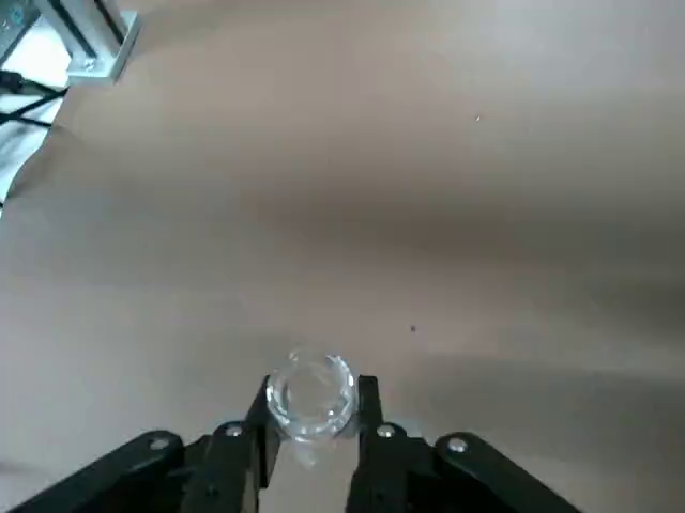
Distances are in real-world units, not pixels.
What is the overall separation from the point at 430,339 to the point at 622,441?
11.5 centimetres

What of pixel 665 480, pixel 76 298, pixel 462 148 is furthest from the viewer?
pixel 462 148

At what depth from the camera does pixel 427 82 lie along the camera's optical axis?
33.4 cm

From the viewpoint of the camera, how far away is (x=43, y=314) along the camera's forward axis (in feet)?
0.887

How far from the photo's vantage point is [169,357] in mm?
255

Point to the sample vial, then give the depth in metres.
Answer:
[310, 395], 0.130 metres

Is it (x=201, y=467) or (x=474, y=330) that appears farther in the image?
(x=474, y=330)

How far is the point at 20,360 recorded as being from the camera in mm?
259

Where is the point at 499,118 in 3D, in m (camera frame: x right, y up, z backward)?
(0.119, 0.111, -0.317)

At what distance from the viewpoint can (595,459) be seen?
222 millimetres

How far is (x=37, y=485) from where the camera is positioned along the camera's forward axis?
0.756ft

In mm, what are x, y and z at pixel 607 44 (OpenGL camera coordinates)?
(219, 182, -343)

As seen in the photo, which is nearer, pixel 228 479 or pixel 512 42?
pixel 228 479

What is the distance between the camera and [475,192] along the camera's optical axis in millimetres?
291

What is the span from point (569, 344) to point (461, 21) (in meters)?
0.287

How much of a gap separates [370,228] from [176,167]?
15.6 centimetres

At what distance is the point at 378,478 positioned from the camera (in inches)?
3.24

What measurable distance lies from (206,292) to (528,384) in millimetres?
206
